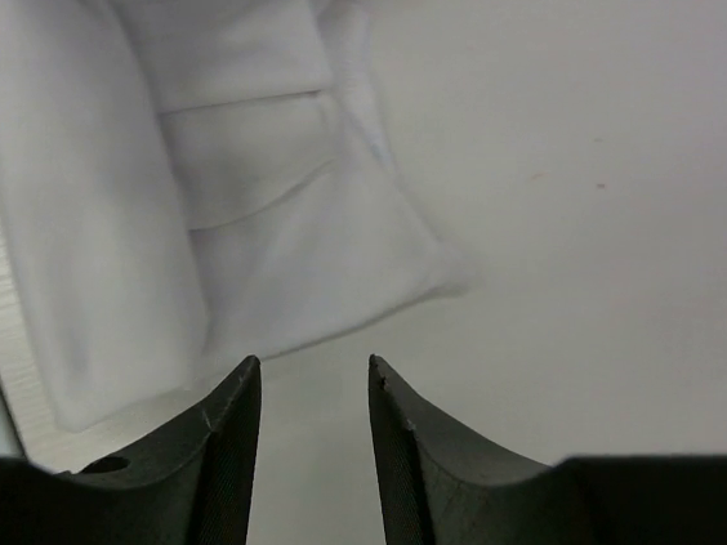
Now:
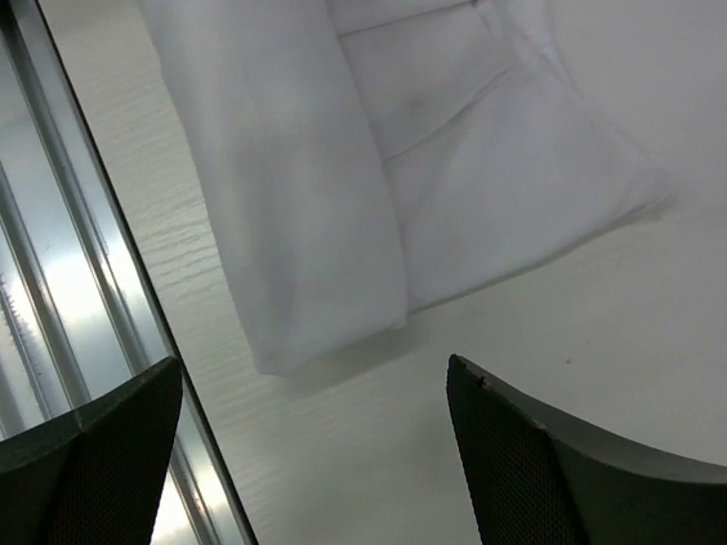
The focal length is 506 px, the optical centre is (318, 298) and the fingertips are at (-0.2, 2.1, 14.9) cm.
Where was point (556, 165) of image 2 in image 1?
[369, 246]
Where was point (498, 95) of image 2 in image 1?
[325, 181]
